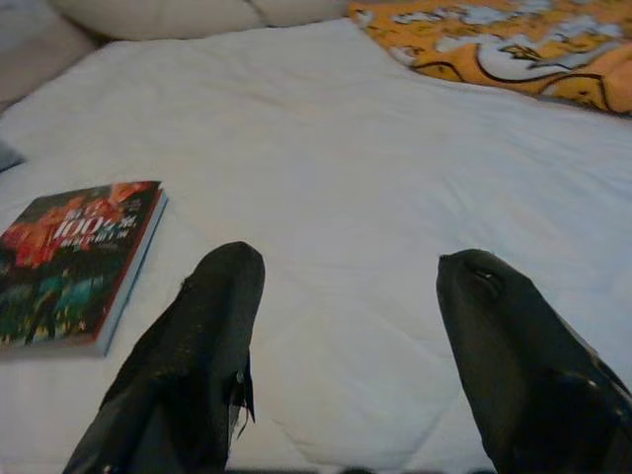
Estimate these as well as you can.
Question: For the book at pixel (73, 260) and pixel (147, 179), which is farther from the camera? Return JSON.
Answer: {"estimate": "pixel (147, 179)"}

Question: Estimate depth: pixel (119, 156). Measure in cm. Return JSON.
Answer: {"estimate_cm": 53.4}

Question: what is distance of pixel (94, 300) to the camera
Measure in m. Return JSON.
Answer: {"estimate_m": 0.311}

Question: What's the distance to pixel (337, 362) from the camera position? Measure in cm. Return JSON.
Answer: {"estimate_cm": 28.3}

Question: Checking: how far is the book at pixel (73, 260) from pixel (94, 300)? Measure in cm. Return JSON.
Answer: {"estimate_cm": 6.2}

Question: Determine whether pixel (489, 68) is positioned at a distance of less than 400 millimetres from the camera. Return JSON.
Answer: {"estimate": false}

